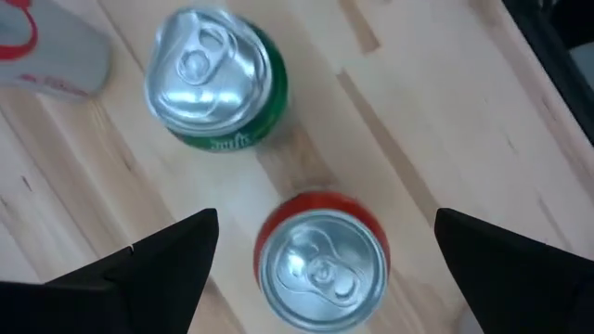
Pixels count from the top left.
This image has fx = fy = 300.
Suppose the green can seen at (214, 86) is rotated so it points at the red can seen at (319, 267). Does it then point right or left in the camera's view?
Right

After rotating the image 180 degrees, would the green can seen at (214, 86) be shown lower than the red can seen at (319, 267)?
Yes

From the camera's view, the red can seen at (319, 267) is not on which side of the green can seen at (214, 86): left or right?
Left

